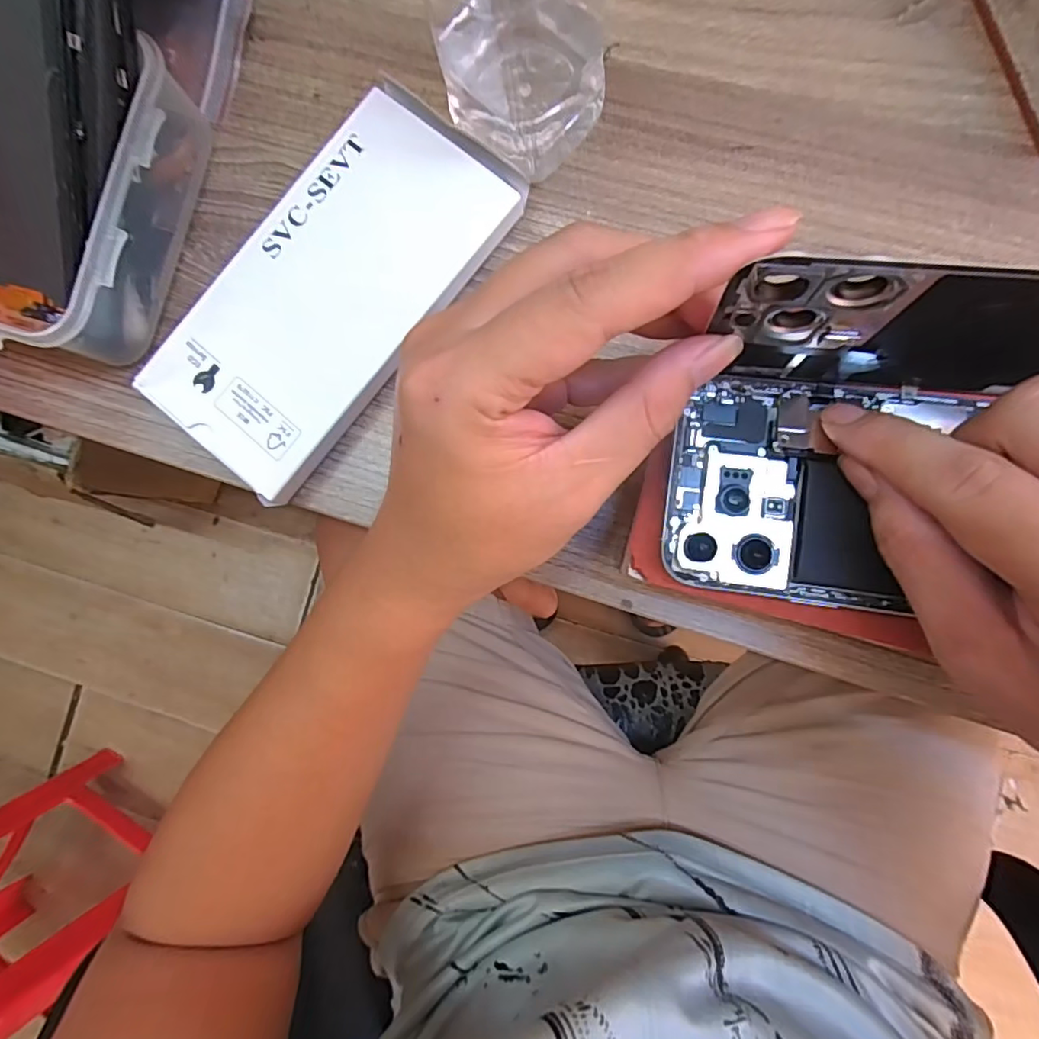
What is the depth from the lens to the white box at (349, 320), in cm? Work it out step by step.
Edges: (462, 133), (203, 449)
Real size across the view ~ 18.6 cm
Size in pixels = sqrt((462 - 203)**2 + (449 - 133)**2) = 409 px
Focal length ~ 570 px
Depth = focal length * real size / size in pixels = 570 * 18.6 / 409 = 25.9 cm
